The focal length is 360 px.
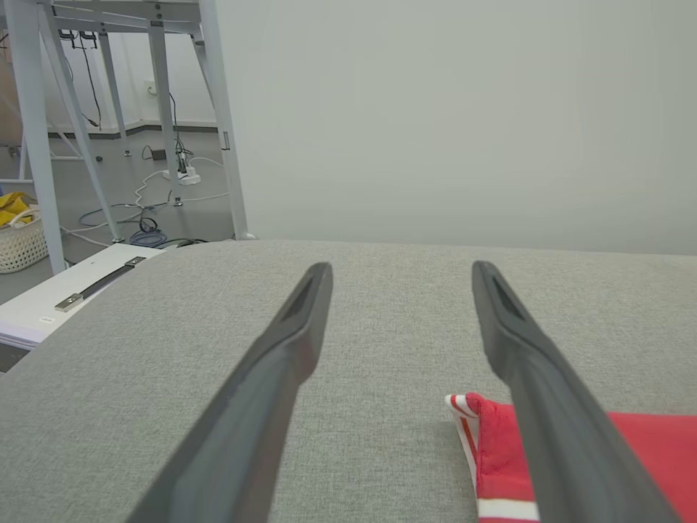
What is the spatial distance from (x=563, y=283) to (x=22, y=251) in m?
1.459

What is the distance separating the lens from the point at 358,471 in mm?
226

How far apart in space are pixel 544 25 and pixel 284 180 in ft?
1.740

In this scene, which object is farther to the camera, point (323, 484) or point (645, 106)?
point (645, 106)

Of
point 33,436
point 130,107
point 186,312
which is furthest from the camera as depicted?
point 130,107

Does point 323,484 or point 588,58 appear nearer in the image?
point 323,484

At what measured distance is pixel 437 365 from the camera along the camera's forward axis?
0.947 feet

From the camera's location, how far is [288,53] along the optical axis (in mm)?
599

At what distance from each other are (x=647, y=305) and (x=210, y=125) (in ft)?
9.723

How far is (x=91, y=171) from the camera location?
1.230 meters

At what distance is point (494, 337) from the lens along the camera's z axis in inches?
3.22

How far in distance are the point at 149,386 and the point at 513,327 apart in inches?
11.76

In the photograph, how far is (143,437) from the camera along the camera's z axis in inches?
10.01

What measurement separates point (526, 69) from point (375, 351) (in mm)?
543

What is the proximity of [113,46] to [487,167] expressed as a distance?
116.66 inches

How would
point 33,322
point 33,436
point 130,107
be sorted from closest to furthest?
point 33,436 → point 33,322 → point 130,107

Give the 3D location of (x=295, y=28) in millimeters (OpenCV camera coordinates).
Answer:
(-87, -386, 578)

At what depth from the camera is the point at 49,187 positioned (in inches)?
37.65

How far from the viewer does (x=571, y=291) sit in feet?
1.213

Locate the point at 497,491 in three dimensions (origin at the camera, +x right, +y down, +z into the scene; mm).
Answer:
(86, 133, 197)

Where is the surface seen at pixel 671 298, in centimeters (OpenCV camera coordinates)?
(36.2, 4.3, 35.5)

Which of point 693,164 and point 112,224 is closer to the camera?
point 693,164

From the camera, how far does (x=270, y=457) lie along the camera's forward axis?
0.225 feet
